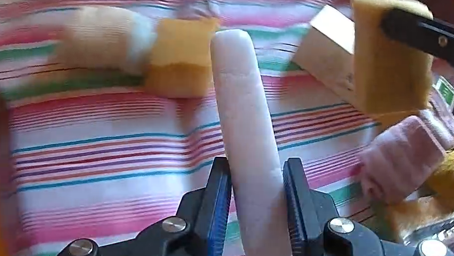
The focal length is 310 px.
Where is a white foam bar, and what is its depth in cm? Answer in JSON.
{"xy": [245, 120], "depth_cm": 11.4}
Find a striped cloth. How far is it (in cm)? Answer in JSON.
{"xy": [107, 155], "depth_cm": 19.5}
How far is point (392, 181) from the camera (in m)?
0.220
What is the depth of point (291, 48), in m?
0.319
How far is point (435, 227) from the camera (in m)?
0.210
